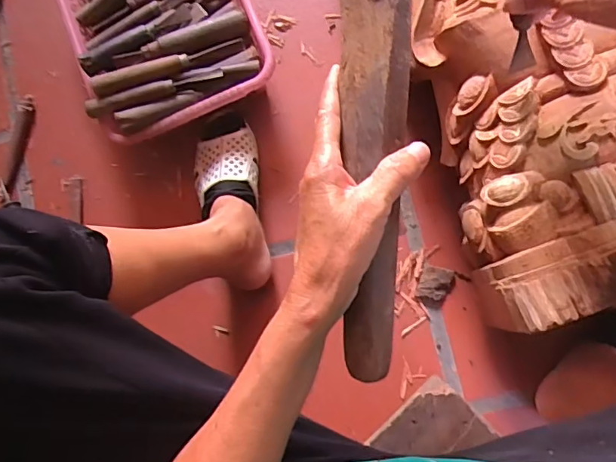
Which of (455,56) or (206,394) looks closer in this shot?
(206,394)

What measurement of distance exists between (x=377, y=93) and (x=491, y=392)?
1.460 feet

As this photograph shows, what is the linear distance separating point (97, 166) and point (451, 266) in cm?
51.2

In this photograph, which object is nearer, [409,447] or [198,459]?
[198,459]

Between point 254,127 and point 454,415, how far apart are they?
16.98 inches

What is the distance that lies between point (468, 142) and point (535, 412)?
0.332 meters

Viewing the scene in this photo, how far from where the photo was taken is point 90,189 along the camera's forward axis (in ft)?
2.333

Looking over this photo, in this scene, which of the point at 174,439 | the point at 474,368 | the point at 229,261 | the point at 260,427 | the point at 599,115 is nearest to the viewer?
the point at 260,427

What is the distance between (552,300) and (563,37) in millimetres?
235

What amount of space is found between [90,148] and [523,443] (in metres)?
0.653

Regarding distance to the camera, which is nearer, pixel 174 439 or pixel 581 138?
pixel 174 439

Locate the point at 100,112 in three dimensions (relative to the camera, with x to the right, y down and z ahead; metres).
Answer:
(-0.254, -0.146, 0.610)

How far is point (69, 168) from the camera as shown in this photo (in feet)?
2.361

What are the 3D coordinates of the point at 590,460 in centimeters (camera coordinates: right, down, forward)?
(18.4, 14.9, 32.5)

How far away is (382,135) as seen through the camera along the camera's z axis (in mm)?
331

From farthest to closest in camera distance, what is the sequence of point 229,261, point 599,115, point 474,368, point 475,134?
1. point 474,368
2. point 229,261
3. point 475,134
4. point 599,115

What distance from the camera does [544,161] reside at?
446 millimetres

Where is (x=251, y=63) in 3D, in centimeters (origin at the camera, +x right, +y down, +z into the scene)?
(-6.9, -20.5, 61.0)

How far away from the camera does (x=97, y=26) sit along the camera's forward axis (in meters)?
0.674

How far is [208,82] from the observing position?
61.4cm

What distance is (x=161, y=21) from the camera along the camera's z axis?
2.060ft

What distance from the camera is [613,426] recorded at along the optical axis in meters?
0.334

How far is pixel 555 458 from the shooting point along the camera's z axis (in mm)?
347
